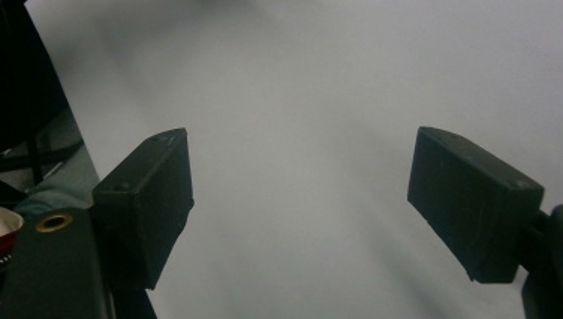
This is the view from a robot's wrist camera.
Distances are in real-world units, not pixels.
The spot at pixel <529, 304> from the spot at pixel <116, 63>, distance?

about 334 mm

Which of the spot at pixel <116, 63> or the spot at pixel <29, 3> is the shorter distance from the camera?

the spot at pixel <116, 63>

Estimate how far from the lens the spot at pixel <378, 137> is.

about 176 mm

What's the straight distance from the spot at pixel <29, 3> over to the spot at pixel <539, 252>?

about 586 mm

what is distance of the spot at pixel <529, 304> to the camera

about 69 mm

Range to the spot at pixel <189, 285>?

about 183 mm

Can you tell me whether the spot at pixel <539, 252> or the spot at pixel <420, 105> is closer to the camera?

the spot at pixel <539, 252>

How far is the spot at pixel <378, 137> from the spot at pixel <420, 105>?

about 28 mm

